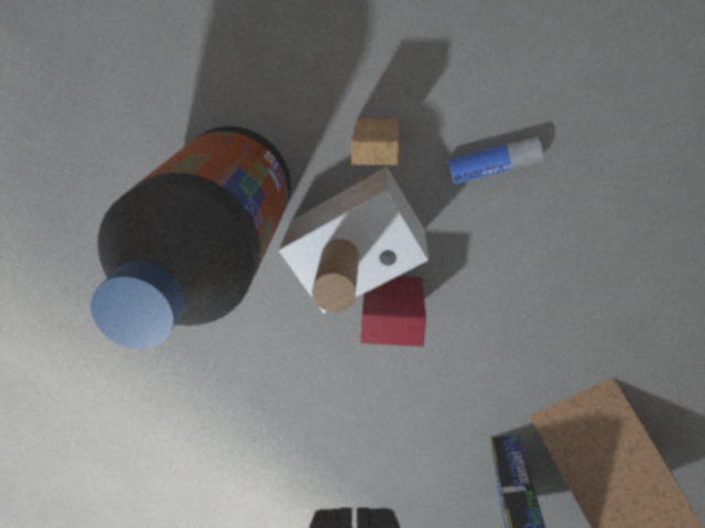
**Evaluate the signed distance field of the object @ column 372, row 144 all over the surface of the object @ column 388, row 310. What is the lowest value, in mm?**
about 86 mm

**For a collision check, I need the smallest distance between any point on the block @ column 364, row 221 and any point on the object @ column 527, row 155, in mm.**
about 29 mm

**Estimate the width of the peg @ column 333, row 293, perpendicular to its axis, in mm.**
about 21 mm

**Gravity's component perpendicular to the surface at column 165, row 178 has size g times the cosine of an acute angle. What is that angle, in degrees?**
about 89°

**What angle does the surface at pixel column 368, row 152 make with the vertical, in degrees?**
about 90°

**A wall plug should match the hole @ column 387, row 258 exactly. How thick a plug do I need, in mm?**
about 10 mm

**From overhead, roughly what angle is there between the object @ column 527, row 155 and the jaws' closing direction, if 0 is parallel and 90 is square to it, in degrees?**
about 15°

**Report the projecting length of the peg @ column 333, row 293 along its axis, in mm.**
about 42 mm

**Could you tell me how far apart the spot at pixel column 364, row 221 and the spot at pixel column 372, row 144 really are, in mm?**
about 44 mm

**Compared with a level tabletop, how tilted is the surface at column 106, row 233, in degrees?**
about 56°

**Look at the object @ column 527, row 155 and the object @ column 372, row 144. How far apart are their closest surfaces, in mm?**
about 31 mm

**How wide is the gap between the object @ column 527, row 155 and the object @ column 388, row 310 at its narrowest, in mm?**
about 66 mm

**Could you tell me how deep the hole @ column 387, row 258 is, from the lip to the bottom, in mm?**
about 13 mm

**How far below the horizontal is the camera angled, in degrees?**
about 64°

